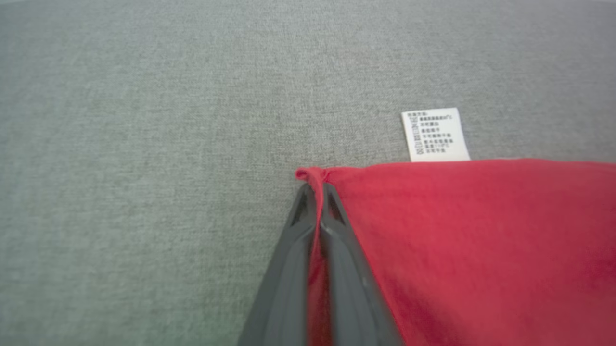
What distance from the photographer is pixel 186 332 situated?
0.07m

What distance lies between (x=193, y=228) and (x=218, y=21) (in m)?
0.12

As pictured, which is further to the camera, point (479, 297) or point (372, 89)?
point (372, 89)

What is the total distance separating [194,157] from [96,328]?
0.07 m

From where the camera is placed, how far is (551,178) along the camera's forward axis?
0.10m

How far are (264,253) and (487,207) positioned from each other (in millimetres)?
91

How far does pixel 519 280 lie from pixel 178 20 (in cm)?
21.3

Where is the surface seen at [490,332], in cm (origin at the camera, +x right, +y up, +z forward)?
(6.3, -5.2, 7.7)

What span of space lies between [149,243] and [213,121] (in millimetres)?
56

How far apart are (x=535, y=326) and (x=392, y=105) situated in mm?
103

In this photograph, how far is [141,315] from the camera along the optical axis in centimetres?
7.5

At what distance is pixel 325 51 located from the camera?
126 mm

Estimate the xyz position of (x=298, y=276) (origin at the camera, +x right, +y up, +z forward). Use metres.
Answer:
(-0.003, -0.026, 0.065)

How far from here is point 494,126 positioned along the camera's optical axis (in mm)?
110

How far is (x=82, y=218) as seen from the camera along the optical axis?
0.09 meters

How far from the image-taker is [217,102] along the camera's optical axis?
109mm

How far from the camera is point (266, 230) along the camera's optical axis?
0.09m

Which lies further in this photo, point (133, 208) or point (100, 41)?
point (100, 41)

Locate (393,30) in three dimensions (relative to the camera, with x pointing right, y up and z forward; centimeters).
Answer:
(5.1, 9.2, 13.9)

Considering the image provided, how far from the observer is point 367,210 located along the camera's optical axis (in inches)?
3.65
